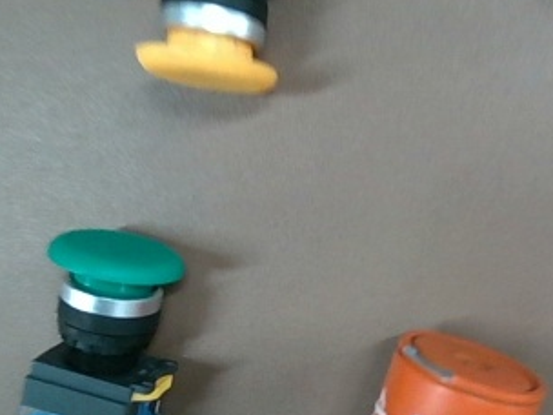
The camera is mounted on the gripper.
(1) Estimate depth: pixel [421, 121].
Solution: approximately 21.5 centimeters
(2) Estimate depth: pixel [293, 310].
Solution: approximately 22.8 centimeters
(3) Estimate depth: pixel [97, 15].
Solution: approximately 23.7 centimeters
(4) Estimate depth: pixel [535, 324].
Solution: approximately 21.0 centimeters
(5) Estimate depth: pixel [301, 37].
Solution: approximately 22.3 centimeters
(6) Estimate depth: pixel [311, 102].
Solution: approximately 22.3 centimeters
